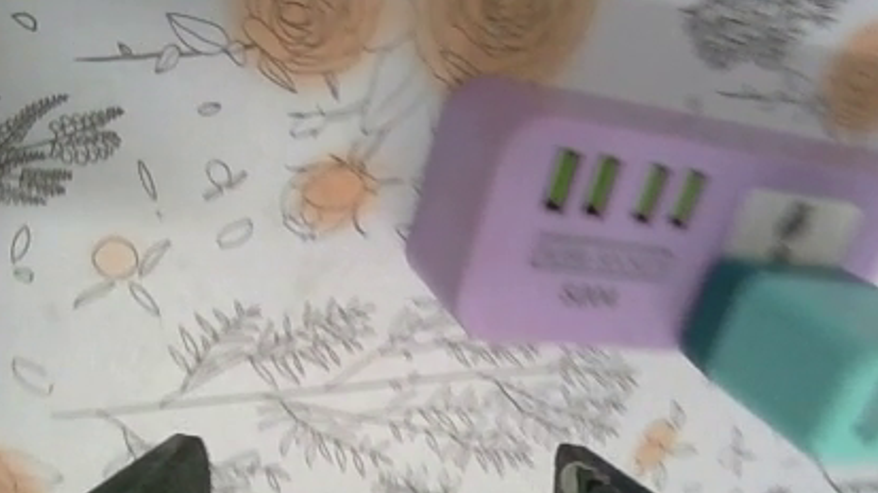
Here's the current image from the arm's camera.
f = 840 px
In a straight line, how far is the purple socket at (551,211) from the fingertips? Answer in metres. 0.061 m
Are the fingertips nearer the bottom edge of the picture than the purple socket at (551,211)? yes
